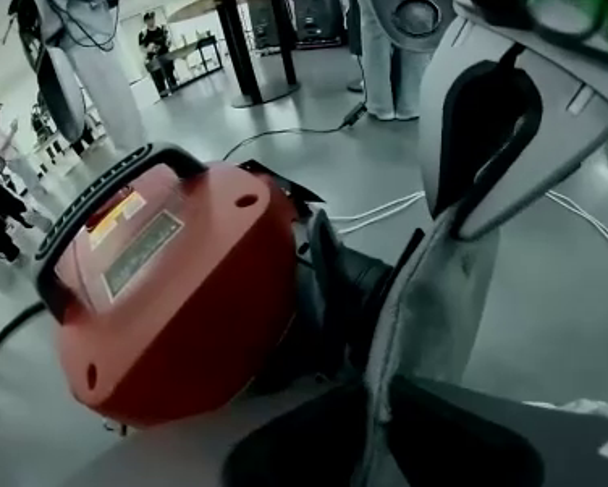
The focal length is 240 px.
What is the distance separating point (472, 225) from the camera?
0.106m

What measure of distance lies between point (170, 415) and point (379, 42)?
1.276 meters

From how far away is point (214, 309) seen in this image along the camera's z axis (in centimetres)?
11.3

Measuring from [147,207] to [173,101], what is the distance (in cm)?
344.3

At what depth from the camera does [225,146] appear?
128.6 cm

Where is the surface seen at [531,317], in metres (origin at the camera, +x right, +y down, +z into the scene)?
(0.499, 0.166, 0.378)

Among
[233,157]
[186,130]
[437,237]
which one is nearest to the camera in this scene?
[437,237]

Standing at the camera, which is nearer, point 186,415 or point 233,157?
point 186,415

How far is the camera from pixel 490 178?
3.60 inches

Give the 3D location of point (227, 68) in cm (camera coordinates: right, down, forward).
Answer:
(-129.2, -263.8, 343.5)

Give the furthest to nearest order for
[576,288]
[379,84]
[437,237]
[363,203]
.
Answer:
[379,84] → [363,203] → [576,288] → [437,237]

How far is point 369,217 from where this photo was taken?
69.8cm

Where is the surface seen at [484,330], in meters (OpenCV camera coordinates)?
(0.374, 0.187, 0.403)

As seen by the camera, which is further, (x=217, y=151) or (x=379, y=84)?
(x=217, y=151)

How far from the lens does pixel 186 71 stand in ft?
11.791

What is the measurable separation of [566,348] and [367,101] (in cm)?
123.4

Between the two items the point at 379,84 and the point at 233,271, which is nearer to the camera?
the point at 233,271

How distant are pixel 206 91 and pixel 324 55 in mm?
1397

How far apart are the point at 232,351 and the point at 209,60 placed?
4909mm

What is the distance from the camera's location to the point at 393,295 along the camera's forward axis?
0.348 feet

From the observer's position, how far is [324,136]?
1097 mm

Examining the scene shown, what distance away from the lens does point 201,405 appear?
11.9 cm

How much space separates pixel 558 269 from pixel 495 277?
203 mm
